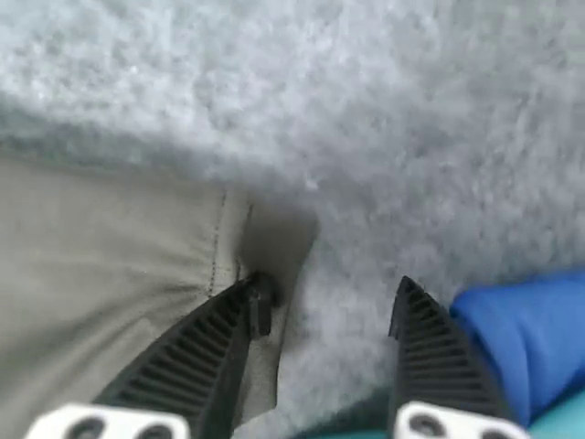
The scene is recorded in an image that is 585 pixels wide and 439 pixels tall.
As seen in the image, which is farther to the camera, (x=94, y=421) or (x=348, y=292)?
(x=348, y=292)

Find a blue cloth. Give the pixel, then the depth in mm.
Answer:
(521,320), 102 mm

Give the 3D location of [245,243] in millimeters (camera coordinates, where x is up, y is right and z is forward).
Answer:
(-7, -16, 120)

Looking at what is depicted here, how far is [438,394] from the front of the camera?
3.22 inches

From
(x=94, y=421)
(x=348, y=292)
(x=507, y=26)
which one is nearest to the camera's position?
(x=94, y=421)

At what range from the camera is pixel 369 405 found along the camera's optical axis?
5.75 inches

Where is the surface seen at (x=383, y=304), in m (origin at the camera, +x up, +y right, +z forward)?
(-0.027, 0.026, 0.132)

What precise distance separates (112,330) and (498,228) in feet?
0.392

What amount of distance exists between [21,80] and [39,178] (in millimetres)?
26

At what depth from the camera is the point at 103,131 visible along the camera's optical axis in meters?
0.112

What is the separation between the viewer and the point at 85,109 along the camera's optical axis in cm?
11.0

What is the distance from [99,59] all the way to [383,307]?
108 millimetres

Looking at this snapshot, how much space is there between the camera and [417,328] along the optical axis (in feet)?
0.335

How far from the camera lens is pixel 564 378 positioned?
0.335ft

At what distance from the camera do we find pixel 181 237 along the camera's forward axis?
117 mm

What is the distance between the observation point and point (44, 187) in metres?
0.110

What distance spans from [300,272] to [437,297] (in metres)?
0.045
